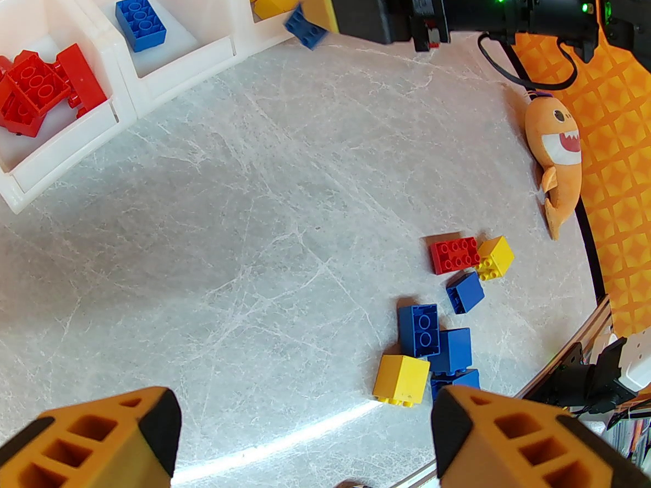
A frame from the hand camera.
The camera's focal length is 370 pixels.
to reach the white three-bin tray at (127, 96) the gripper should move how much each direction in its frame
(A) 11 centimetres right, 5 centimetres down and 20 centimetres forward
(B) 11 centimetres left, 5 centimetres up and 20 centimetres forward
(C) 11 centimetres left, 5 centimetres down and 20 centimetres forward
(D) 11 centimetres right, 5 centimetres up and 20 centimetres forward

B

